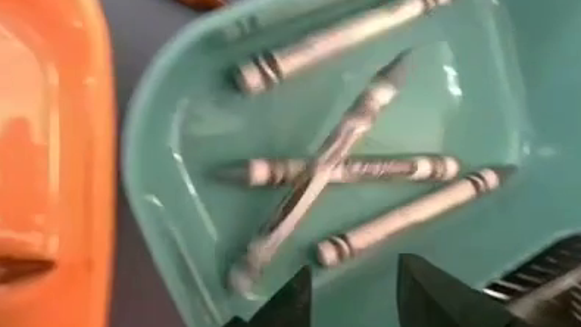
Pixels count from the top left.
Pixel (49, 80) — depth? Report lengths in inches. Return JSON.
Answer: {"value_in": 5.1}
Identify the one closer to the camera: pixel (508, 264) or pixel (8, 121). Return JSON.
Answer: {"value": "pixel (8, 121)"}
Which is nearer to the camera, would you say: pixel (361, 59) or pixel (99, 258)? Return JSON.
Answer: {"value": "pixel (99, 258)"}
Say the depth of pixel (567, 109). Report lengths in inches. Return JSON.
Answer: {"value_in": 6.8}
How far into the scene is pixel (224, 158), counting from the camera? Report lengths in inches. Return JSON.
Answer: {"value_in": 5.9}
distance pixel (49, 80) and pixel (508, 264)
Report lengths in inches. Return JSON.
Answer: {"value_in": 5.9}
